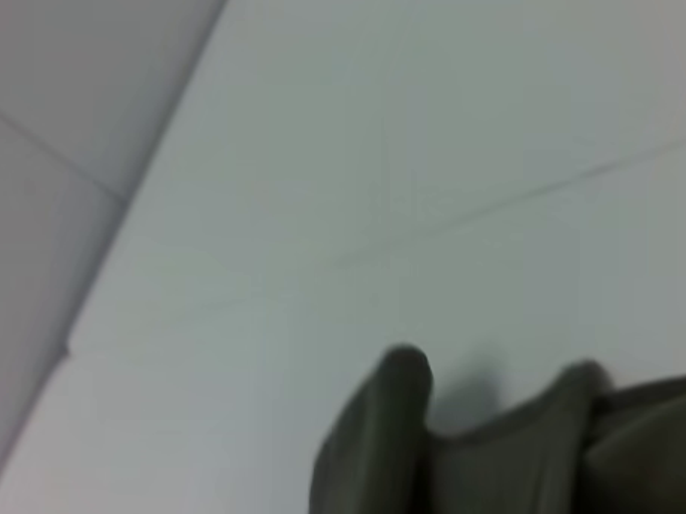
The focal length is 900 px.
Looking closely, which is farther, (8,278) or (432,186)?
(8,278)

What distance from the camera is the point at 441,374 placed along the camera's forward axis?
0.414 meters

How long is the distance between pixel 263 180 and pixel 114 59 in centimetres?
35.8

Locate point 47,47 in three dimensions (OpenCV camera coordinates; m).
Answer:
(-0.300, -0.213, 0.924)

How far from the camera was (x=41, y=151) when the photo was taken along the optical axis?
0.900 m

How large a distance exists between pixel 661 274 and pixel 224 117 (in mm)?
588

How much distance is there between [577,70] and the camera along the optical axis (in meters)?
0.466

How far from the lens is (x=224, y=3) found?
1089mm

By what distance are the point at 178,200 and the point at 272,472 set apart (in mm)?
412

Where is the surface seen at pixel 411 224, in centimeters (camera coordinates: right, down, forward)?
(3.8, -1.8, 50.5)

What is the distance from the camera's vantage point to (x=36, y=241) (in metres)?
0.878

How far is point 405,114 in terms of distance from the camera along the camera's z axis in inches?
23.08

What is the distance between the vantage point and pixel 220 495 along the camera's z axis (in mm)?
503

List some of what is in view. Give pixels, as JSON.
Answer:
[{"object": "shirt", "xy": [573, 490]}]

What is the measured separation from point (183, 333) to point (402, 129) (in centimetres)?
22.7

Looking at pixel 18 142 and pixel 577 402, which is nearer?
pixel 577 402

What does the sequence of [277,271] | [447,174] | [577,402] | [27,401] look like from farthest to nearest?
[27,401]
[277,271]
[447,174]
[577,402]

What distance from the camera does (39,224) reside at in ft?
2.898
